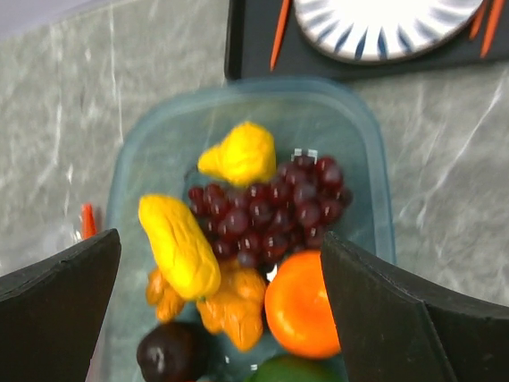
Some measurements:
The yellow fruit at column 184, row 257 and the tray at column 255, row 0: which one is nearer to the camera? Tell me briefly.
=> The yellow fruit, by the look of it.
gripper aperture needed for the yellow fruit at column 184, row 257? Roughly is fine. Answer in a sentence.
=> I'd say 5 cm.
